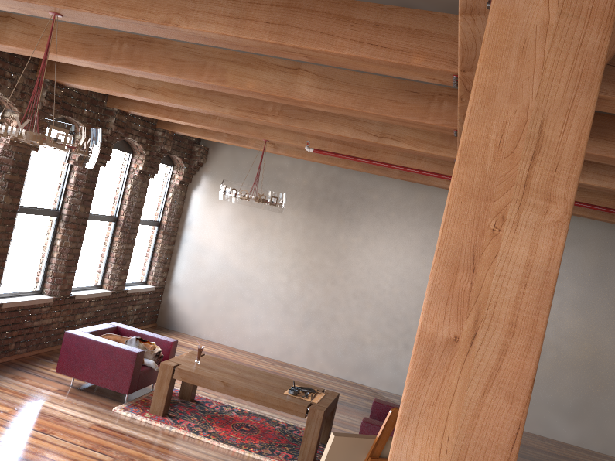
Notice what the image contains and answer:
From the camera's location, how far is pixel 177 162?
11064 millimetres

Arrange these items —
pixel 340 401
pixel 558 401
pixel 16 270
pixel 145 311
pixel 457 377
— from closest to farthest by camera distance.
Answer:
pixel 457 377 < pixel 16 270 < pixel 340 401 < pixel 558 401 < pixel 145 311

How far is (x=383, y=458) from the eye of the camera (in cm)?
265

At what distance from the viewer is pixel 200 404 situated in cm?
775

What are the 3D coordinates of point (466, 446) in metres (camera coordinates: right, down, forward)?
(0.38, 0.52, 1.69)

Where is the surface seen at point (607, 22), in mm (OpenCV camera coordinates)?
(719, -499, 1650)

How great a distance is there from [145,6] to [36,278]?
5.54 meters

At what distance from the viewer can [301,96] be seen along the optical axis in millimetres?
4833

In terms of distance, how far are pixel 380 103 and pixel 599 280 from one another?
6.79 metres

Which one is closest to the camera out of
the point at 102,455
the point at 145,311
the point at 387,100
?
the point at 387,100

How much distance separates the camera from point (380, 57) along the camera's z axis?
324 cm

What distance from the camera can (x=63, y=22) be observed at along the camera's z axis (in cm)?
526

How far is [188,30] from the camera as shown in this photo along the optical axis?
3.50 m

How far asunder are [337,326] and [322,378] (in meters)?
0.86

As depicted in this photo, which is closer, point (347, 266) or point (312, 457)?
point (312, 457)

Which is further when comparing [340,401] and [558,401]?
[558,401]

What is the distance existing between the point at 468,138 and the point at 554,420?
31.4 feet

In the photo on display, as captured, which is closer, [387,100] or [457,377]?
[457,377]

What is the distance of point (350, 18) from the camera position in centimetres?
328

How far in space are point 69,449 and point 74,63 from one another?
10.5 ft

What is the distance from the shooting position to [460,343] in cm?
170

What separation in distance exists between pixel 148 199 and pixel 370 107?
260 inches

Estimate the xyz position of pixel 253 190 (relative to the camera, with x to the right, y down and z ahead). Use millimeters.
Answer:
(-614, -452, 7732)
